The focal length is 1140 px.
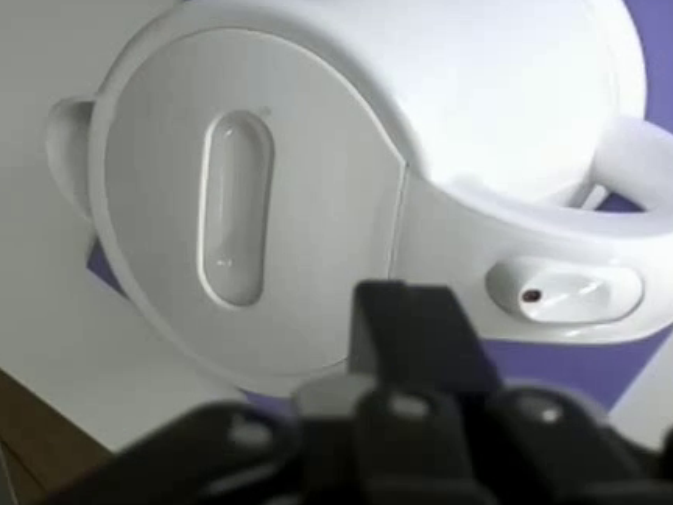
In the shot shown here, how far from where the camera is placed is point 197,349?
0.35 meters

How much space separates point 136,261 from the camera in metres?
0.35

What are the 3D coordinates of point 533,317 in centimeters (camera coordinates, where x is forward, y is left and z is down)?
(30.0, -4.9, 1.6)

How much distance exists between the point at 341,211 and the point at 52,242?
0.35 metres

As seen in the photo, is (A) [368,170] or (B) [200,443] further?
(A) [368,170]

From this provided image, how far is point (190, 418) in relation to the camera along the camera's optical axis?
0.12 meters

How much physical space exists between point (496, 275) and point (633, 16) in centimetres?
18.3

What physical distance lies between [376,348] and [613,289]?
16.6 centimetres

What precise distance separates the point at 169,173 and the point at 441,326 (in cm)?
19.5

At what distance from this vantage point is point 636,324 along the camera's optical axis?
0.31 m

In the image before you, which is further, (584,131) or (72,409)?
(72,409)

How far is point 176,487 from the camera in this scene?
110 millimetres

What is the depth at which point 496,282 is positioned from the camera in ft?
0.99

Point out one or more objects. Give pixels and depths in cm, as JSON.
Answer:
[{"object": "lid", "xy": [237, 206], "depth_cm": 33.2}, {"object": "electric kettle", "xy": [432, 98], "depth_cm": 30.9}]

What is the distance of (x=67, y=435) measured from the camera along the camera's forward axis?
1751 millimetres

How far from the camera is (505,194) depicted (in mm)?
332

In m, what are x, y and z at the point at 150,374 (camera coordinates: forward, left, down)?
(0.624, 0.103, 0.068)

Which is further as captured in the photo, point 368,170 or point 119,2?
point 119,2
